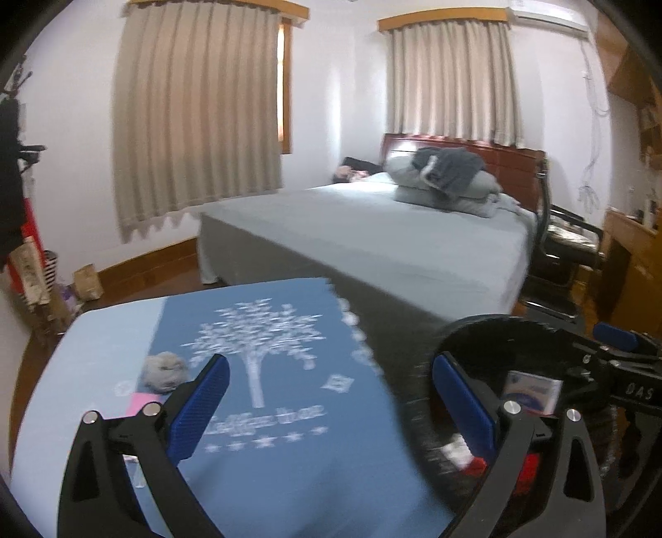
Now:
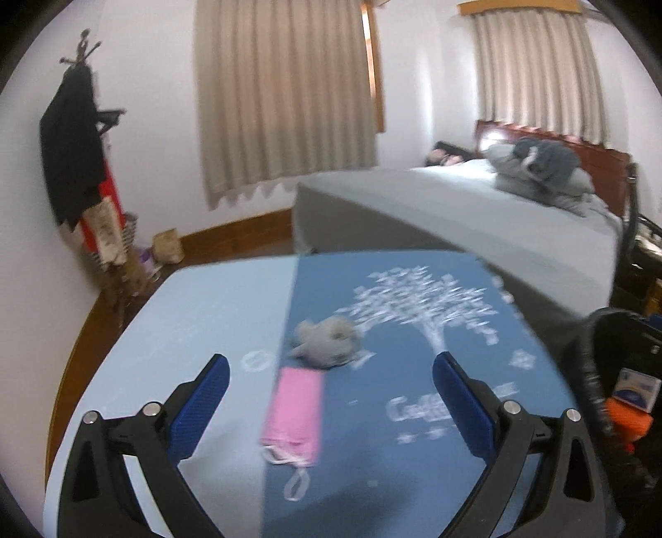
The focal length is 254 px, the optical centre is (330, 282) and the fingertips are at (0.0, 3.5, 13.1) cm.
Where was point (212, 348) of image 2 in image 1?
[97, 381]
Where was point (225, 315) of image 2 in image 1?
[107, 353]
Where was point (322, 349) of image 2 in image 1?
[156, 378]
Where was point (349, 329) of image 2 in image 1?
[172, 362]
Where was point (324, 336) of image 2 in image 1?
[156, 368]
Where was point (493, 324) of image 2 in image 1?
[315, 349]
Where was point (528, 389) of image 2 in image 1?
[337, 411]
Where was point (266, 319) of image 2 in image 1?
[133, 355]
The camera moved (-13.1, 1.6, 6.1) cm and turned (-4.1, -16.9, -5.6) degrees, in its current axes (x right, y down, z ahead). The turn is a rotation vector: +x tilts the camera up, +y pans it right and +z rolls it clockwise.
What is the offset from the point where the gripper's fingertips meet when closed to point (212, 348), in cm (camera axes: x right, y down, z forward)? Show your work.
In image 1: (97, 381)
Lens distortion: too large to triangulate
Depth by eye ≈ 26.9 cm
Right of the camera ≈ -13.9 cm
Down from the camera ≈ 7.8 cm
From the fingertips = (right, down, depth) - fingertips = (-13.9, 7.8, 26.9) - (0.0, 3.5, 13.1) = (-13.9, 4.3, 13.8) cm
Would the fingertips close on that exact spot? no
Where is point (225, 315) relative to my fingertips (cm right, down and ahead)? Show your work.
In image 1: (107, 353)
Lens distortion: too large to triangulate
Depth by eye ≈ 32.2 cm
Right of the camera ≈ -14.3 cm
Down from the camera ≈ 4.4 cm
From the fingertips = (right, down, depth) - fingertips = (-14.3, 4.4, 32.2) - (0.0, 3.5, 13.1) = (-14.3, 0.9, 19.1) cm
Would the fingertips close on that exact spot? no
